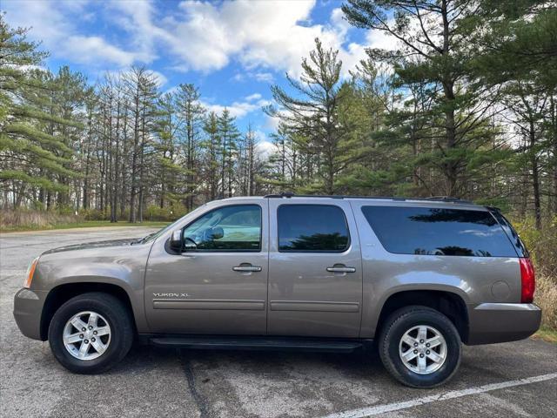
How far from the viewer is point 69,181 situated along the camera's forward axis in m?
47.6

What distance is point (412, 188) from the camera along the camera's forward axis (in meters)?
17.9

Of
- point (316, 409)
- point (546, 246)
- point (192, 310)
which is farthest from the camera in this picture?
point (546, 246)

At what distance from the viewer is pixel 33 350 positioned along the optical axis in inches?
165

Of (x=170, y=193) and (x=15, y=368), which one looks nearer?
(x=15, y=368)

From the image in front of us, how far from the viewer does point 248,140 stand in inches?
2267

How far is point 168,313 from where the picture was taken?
3570 mm

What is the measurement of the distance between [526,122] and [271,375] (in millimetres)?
15818

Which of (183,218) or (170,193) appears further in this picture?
(170,193)

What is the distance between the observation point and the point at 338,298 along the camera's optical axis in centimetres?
350

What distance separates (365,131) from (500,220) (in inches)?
922

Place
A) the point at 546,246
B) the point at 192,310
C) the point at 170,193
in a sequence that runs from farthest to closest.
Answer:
1. the point at 170,193
2. the point at 546,246
3. the point at 192,310

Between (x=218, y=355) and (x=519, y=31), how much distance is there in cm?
786

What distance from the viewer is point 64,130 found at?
39.5 metres

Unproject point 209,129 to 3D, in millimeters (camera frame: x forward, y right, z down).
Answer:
(50531, -9672, -11132)

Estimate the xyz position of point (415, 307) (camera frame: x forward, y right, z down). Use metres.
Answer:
(3.57, 1.35, 0.98)

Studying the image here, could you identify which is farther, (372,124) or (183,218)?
(372,124)

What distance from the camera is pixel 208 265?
11.7ft

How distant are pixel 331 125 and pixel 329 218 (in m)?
22.0

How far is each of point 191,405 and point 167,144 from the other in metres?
44.2

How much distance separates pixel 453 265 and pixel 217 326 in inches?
94.6

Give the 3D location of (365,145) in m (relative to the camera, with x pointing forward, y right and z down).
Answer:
(25.75, 6.17, -4.49)

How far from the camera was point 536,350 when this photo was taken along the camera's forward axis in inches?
181
